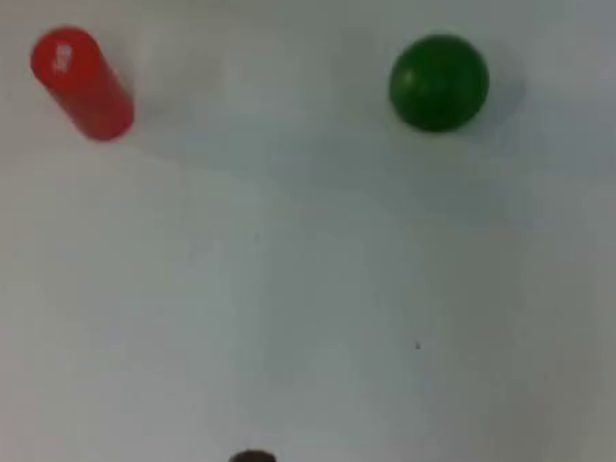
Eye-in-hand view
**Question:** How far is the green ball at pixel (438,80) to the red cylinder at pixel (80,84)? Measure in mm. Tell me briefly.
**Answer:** About 152 mm.

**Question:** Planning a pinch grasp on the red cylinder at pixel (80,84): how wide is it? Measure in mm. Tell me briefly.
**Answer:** Best guess: 27 mm.

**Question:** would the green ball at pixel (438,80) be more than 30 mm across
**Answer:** Yes.

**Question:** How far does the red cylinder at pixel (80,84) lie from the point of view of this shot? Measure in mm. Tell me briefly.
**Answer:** Around 344 mm.

